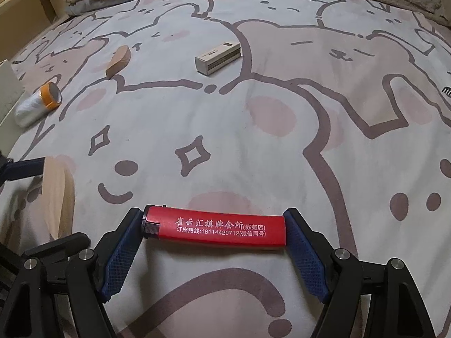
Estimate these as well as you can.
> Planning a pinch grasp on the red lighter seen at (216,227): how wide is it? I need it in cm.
Close to 1.7 cm.
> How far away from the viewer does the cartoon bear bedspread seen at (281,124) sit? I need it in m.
It's about 0.163 m away.
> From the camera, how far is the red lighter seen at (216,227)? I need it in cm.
10.4 cm or so.
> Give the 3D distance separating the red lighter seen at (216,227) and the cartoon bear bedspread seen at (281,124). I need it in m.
0.100 m or so.
